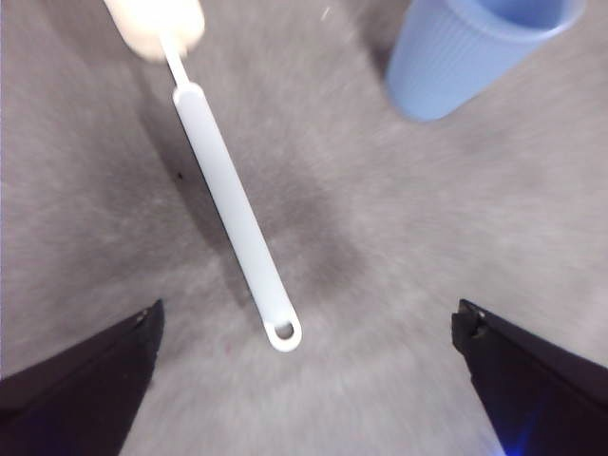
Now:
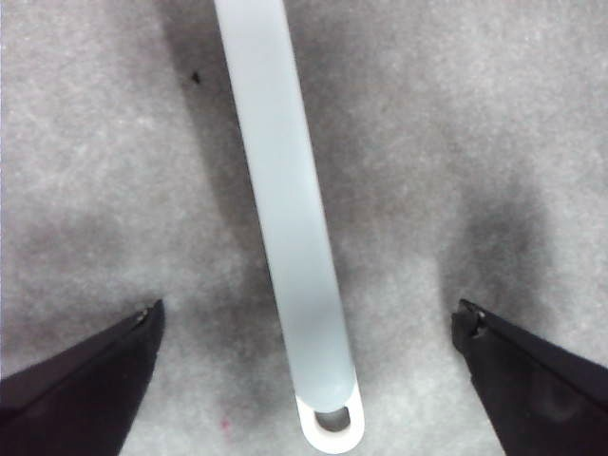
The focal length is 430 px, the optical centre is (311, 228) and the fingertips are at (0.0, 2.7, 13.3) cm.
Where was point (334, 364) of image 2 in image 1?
[279, 298]
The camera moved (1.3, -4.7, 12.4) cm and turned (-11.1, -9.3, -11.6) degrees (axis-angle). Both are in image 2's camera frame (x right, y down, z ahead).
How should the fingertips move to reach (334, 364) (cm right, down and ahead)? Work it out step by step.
In image 1: (279, 298)
Lens distortion: small
With the camera's turn undone = (279, 298) rotated by (11.1, 9.3, 11.6) degrees = (344, 214)
Disparity in y = 214 - 364 = -150 px
Pixels from centre = 214 - 228 = -14 px
Depth = (focal length × move down - pixels from centre × move ahead) / disparity = (430 × (-4.7) - (-14) × 12.4) / (-150) = (-2021 - (-173.6)) / (-150) = -1847.4 / (-150) = 12.3 cm
Right of the camera = (x - centre x) × depth / focal length = (334 - 311) × 12.3 / 430 = 0.7 cm
Down from the camera = (y - centre y) × depth / focal length = (364 - 228) × 12.3 / 430 = 3.9 cm
Offset = (right, down, depth) - fingertips = (0.7, 3.9, 12.3) - (0.0, 2.7, 13.3) = (0.7, 1.2, -1.0) cm
Between the fingers? yes
